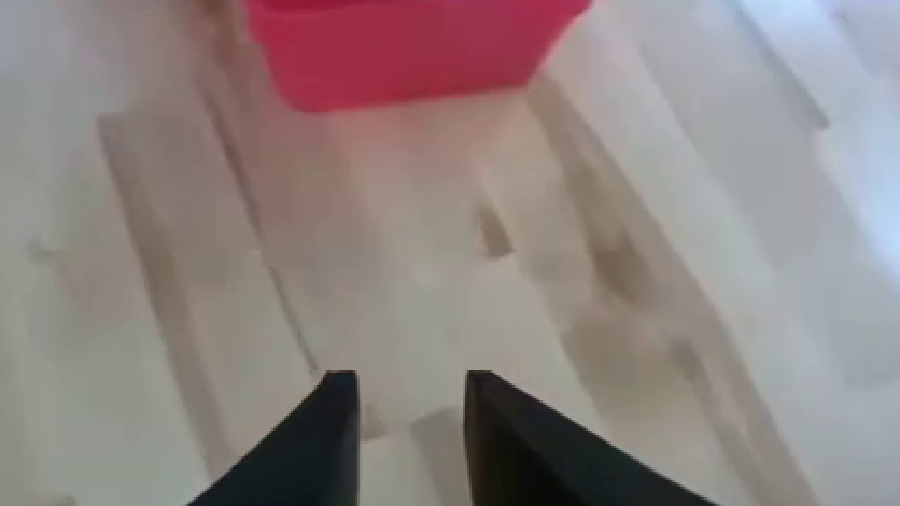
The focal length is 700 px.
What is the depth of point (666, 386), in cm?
24.6
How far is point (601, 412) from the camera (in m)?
0.243
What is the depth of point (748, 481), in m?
0.236
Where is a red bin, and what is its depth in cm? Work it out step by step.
Location: (371, 44)
Endpoints: (248, 8), (582, 8)
Span in the image = 582 - 248 = 334 px
Physical span: about 11.1 cm
Depth = focal length * physical span / span in the image = 700 * 11.1 / 334 = 23.3 cm
